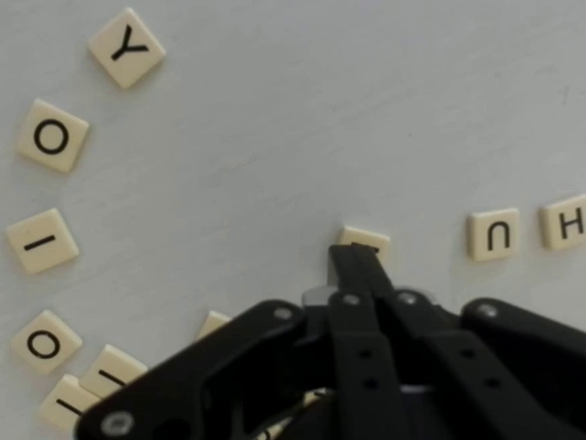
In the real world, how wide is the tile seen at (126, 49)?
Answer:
1.9 centimeters
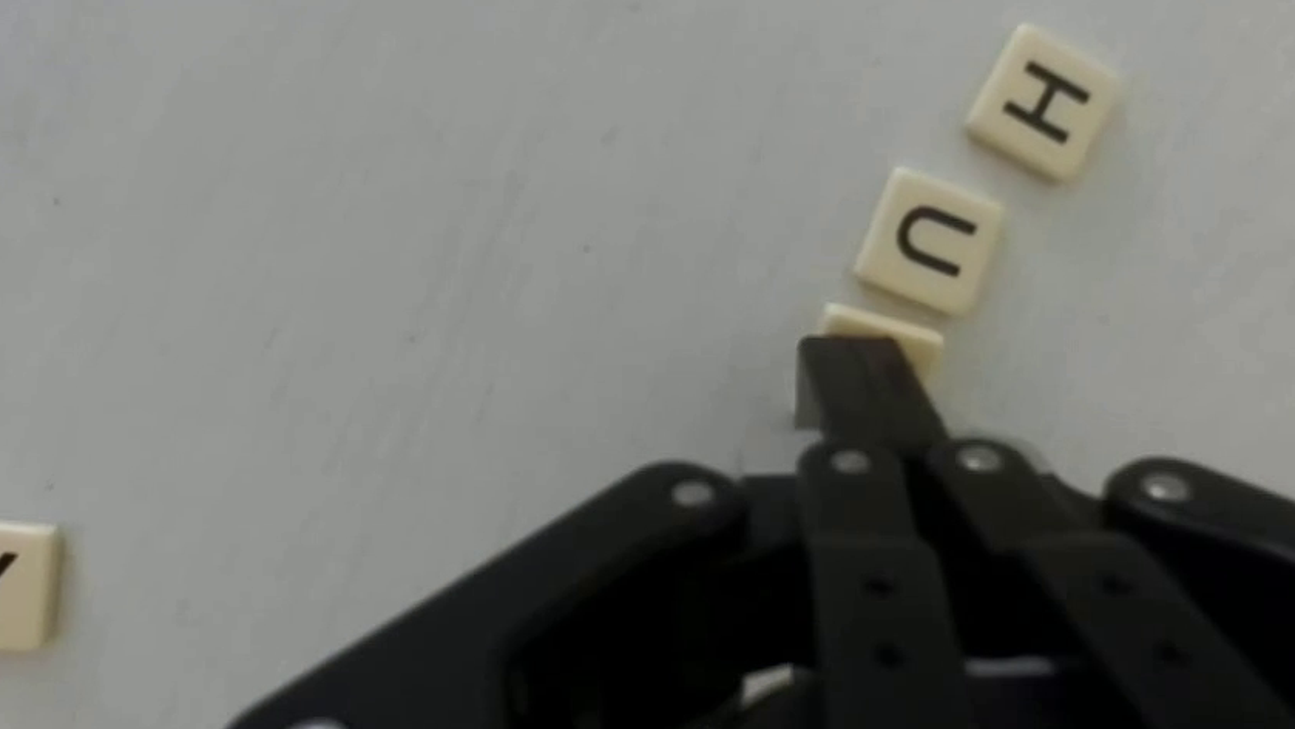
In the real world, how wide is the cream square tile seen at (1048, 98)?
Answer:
1.9 centimeters
